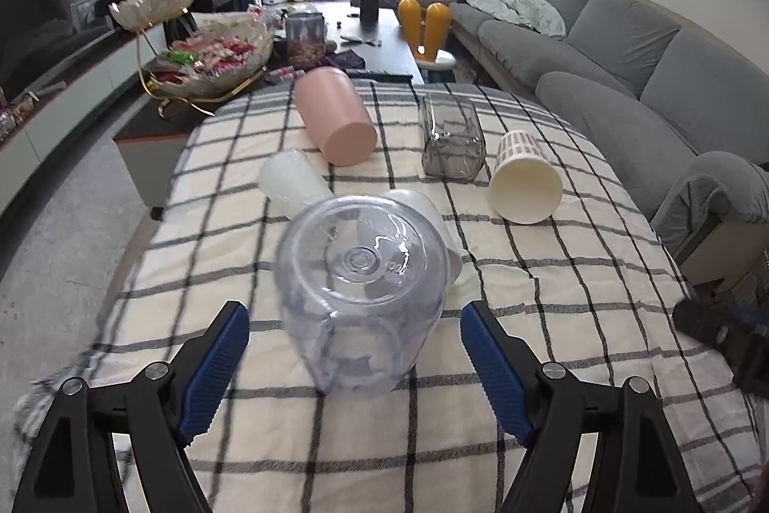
If you scanned the image starting at its right edge, which would you reach last, the white cup near [525, 188] or the pink cup near [330, 106]? the pink cup
Suppose something hits the white cup near [525, 188] on the side opposite the pink cup near [330, 106]. Does the white cup near [525, 188] move right or left in the image? left
